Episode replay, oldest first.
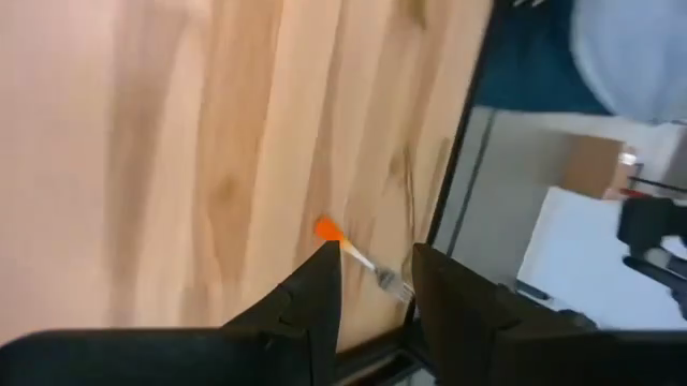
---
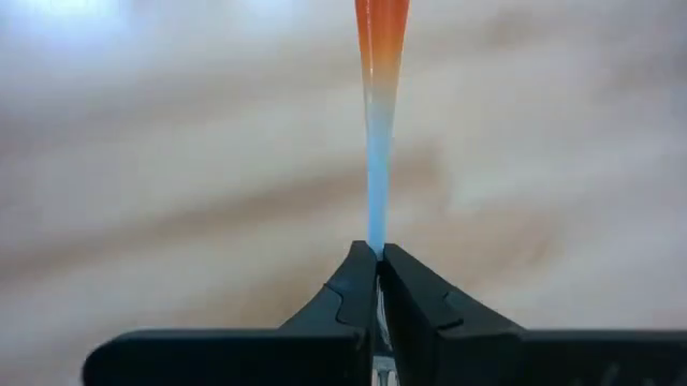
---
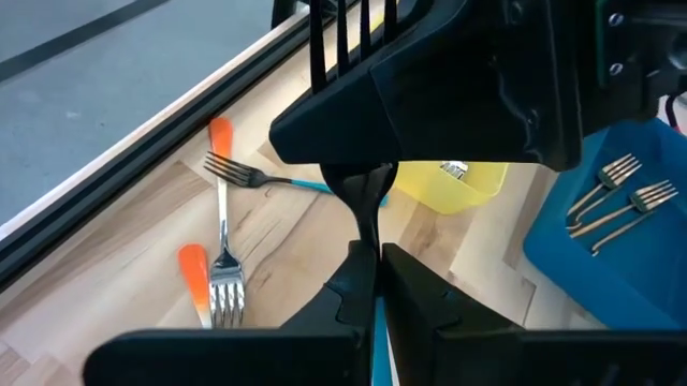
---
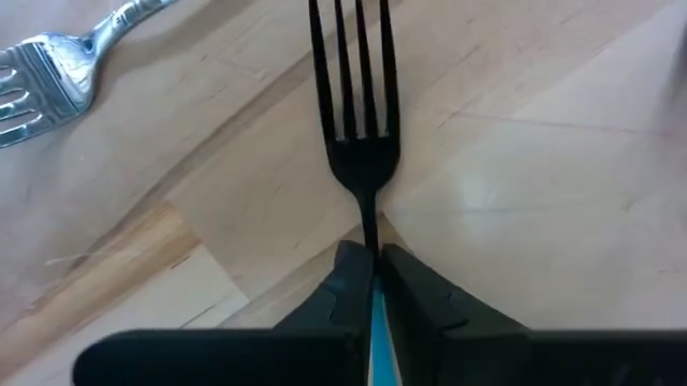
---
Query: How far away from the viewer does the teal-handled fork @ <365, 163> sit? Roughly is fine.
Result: roughly 0.08 m
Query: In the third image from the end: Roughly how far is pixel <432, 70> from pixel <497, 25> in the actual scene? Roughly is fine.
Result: roughly 0.06 m
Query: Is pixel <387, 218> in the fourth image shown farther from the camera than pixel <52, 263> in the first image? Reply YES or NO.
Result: NO
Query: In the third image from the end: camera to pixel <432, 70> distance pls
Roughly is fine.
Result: roughly 0.21 m
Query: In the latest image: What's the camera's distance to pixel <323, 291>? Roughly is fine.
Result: roughly 0.07 m
